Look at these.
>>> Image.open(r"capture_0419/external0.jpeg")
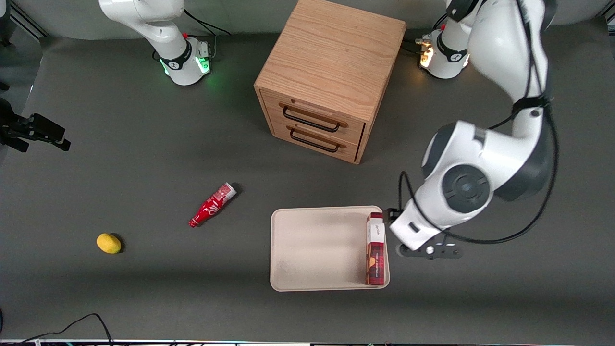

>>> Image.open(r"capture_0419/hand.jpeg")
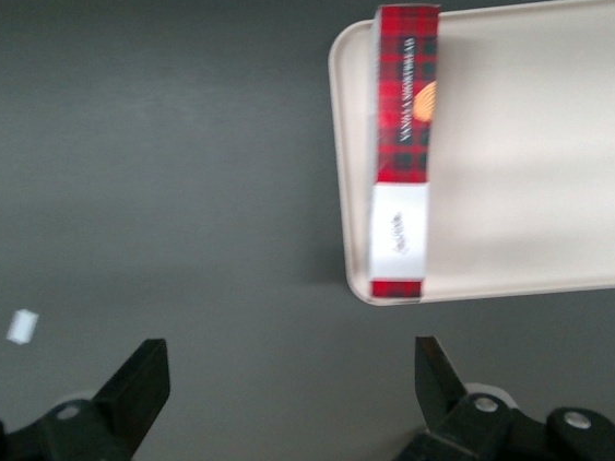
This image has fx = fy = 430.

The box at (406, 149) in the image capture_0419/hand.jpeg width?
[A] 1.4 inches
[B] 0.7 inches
[A] 1.4 inches
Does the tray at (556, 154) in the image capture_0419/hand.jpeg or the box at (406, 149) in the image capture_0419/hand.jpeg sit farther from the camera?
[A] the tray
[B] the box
[A] the tray
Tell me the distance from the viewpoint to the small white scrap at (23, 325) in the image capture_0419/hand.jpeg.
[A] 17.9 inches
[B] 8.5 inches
[A] 17.9 inches
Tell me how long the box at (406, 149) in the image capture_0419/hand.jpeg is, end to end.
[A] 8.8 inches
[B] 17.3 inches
[A] 8.8 inches
